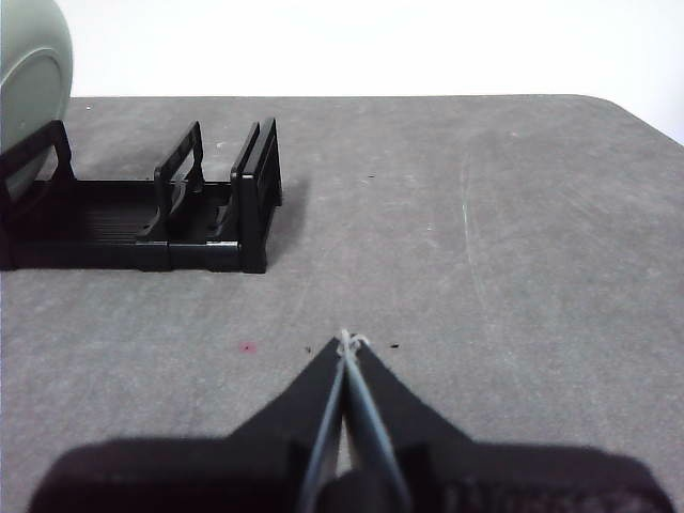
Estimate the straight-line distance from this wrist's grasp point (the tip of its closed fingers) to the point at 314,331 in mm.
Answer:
172

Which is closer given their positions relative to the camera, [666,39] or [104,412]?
[104,412]

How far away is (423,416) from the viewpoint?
88mm

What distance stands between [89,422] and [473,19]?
2.199 feet

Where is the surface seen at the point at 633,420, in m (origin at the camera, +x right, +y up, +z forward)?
(0.145, -0.085, 0.249)

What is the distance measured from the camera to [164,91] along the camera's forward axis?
71.5cm

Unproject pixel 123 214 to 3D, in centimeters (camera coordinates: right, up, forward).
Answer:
(-19.3, 3.5, 41.1)

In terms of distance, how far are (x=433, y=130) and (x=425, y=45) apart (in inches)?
6.65

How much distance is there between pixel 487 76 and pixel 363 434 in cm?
71.9

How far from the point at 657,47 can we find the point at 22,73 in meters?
0.784

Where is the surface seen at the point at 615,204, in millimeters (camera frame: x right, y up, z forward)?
(242, 46, 444)

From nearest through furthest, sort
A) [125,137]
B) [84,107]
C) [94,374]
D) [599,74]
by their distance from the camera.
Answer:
[94,374] → [125,137] → [84,107] → [599,74]

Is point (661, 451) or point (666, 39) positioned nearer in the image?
point (661, 451)

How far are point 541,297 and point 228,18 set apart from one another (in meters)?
0.572

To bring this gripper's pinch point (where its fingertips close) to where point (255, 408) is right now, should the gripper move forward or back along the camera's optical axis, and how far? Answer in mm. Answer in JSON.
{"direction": "forward", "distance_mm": 119}

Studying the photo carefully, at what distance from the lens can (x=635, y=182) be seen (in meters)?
0.484

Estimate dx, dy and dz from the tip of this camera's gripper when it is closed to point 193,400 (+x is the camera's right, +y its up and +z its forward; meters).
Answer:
(-0.083, -0.052, 0.123)

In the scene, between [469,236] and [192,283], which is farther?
[469,236]

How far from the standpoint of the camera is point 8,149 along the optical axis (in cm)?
33.7

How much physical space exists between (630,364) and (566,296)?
6.4cm

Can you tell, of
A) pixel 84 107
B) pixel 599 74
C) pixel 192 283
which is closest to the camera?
pixel 192 283

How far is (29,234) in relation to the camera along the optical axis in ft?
1.223

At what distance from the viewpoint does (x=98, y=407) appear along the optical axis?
0.252 meters

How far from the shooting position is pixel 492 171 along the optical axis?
50.3 cm

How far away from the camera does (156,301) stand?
12.79 inches

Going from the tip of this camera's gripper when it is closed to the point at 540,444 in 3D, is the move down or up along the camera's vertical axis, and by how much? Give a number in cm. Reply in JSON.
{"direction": "down", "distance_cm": 6.7}

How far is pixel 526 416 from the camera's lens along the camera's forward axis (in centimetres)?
25.0
